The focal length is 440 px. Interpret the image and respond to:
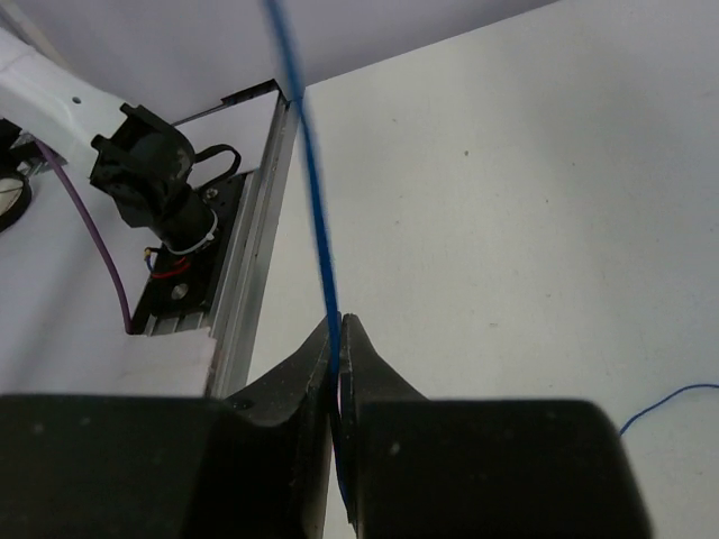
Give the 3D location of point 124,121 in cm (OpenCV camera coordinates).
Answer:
(-20.9, -13.7, 38.6)

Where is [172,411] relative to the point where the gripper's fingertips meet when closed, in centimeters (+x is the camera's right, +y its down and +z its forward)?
(-0.8, -0.6, -11.6)

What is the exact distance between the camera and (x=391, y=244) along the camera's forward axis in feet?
1.316

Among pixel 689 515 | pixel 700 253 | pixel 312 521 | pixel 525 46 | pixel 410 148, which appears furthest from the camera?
pixel 525 46

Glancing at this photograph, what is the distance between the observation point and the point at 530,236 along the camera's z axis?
1.158ft

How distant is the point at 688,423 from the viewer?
0.792ft

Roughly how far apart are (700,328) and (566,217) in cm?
12.3

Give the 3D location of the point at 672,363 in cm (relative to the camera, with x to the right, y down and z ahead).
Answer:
(18.8, 5.2, 26.2)

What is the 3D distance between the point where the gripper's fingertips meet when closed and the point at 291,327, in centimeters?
24.2

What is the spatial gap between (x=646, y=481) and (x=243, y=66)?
0.698 metres

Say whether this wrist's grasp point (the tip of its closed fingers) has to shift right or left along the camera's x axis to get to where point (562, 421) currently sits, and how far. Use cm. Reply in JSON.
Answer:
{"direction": "right", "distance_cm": 2.1}

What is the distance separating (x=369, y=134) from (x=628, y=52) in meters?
0.281

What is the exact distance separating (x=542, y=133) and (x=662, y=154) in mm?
104

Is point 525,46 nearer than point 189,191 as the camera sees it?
No

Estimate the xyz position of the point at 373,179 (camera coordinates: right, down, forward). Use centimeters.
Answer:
(1.4, -10.3, 46.6)

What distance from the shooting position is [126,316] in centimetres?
46.7

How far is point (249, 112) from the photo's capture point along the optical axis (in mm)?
659

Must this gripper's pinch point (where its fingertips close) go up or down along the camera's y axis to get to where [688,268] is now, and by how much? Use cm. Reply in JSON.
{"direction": "up", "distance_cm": 2.1}

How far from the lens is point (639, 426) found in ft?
0.816

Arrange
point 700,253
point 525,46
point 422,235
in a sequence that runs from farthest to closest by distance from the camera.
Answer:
point 525,46, point 422,235, point 700,253

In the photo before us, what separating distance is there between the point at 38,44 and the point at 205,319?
1.694 feet

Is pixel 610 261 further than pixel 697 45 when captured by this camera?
No

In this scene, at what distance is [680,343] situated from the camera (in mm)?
267

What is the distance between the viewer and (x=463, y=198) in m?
0.405

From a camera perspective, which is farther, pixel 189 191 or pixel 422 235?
pixel 189 191

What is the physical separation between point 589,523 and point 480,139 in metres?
0.457

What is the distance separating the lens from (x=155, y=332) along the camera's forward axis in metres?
0.445
